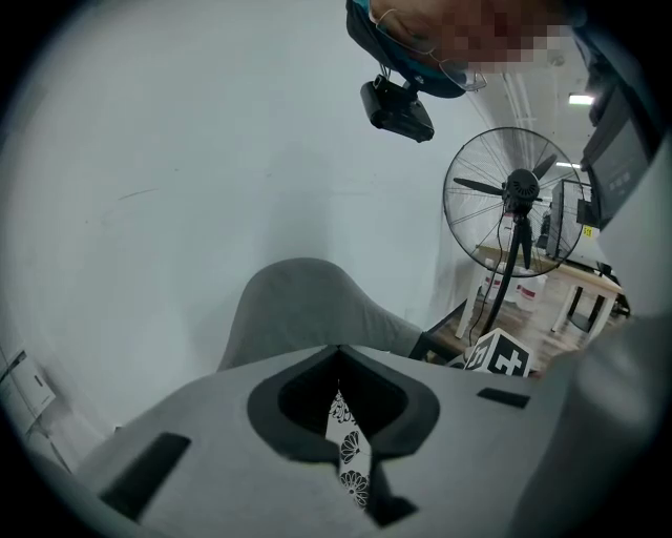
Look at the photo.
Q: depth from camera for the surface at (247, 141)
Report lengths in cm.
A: 30.2 cm
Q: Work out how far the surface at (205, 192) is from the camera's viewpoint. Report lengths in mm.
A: 291 mm
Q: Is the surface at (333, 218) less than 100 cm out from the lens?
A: yes
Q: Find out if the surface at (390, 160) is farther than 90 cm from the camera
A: no
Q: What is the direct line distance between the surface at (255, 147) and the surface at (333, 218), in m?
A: 0.293 m
